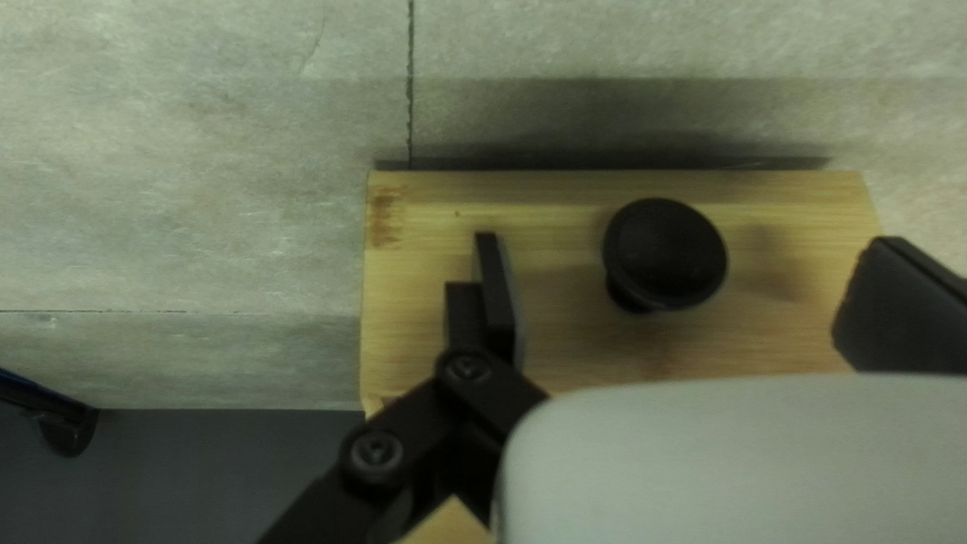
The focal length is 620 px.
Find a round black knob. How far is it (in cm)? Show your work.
Position in the image: (663, 252)
Edge pixels: (603, 261), (725, 247)
Size in pixels = sqrt((725 - 603)^2 + (261 - 247)^2) = 123 px
Physical size: about 3.2 cm
Depth = focal length * physical size / size in pixels = 620 * 3.2 / 123 = 16.1 cm
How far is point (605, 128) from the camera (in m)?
0.186
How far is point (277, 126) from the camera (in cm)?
18.7
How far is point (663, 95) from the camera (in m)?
0.173
